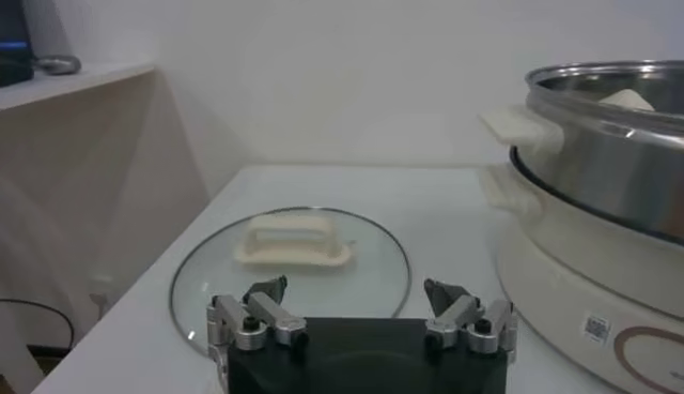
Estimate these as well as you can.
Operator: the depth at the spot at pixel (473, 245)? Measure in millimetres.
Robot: 458
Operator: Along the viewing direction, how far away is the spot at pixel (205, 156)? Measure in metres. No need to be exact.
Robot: 0.75
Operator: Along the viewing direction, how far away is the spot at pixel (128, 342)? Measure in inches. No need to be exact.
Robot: 13
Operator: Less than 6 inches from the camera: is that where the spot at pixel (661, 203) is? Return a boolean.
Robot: False
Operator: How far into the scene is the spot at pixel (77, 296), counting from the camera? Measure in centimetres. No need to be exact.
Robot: 101
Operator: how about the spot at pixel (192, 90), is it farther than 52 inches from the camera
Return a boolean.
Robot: False
